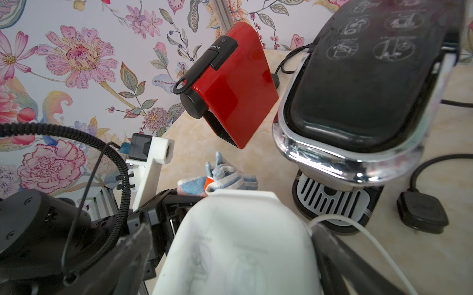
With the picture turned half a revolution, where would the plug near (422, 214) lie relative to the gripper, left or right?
left

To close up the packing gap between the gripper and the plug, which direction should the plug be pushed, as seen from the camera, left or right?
left

